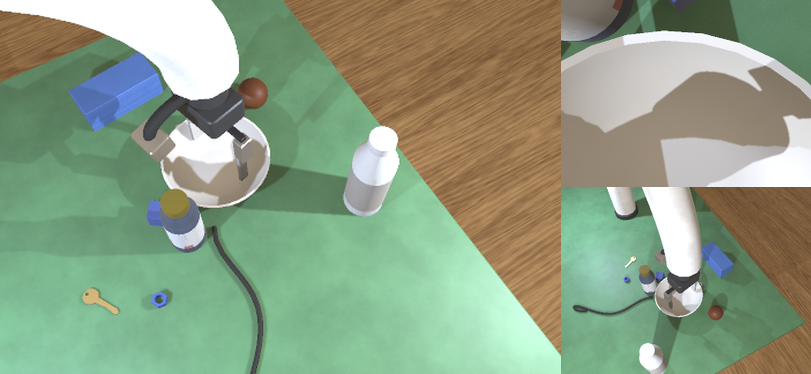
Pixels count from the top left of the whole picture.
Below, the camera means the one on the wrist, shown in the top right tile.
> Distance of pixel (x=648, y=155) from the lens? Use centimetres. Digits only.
13.1
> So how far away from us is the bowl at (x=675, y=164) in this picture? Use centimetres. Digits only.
13.1
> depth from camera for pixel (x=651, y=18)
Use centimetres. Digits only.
12.7
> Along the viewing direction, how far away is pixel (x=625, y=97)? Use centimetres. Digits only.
12.1
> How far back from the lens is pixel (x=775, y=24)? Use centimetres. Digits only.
12.5
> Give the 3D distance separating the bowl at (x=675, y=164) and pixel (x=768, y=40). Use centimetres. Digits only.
6.8
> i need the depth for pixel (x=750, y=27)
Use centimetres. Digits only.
12.5
